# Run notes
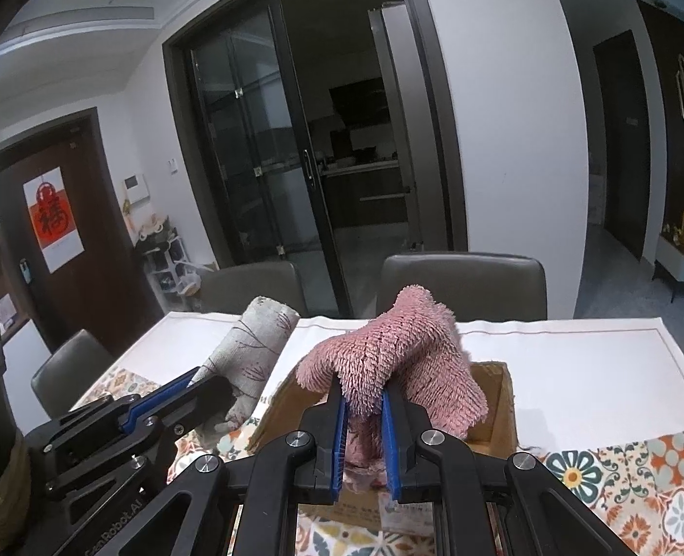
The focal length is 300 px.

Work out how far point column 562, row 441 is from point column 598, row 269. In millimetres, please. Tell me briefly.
Around 2316 mm.
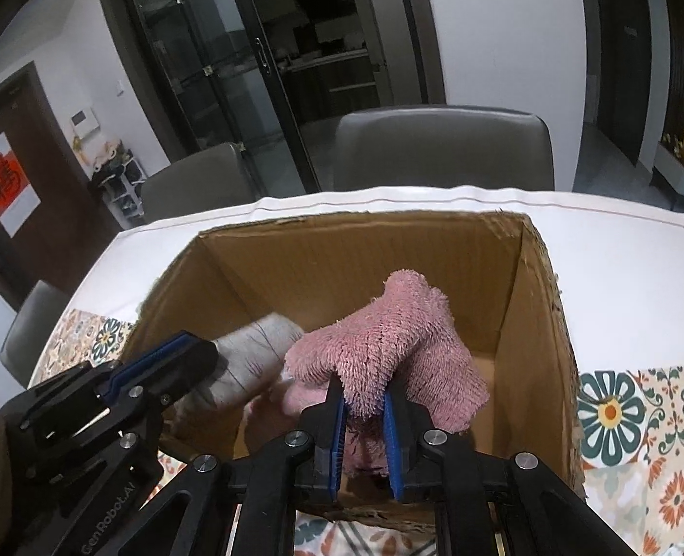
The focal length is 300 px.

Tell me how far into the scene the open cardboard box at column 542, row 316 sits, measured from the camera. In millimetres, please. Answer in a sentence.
The camera is 109 mm from the open cardboard box at column 542, row 316.
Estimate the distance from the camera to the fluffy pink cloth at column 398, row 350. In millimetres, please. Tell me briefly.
About 104 mm.
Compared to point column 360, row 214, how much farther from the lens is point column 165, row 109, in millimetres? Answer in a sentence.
Point column 165, row 109 is 1191 mm farther back.
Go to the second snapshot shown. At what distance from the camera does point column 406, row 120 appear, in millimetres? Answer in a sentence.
That's 437 mm.
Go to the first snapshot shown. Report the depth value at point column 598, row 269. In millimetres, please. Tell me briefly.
Roughly 1757 mm from the viewpoint.
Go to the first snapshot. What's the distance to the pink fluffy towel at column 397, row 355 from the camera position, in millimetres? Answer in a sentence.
The depth is 105 mm.
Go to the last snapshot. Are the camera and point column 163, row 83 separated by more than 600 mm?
yes
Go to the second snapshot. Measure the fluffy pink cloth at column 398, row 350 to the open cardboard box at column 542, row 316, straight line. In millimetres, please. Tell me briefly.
About 68 mm apart.
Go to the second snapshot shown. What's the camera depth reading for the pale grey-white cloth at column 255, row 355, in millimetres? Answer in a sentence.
The depth is 159 mm.
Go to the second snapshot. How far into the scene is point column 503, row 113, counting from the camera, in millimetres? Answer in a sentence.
I'd say 370 mm.
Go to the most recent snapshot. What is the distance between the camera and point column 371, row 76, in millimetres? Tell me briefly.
2539 mm.
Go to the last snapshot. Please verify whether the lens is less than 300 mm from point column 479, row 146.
no
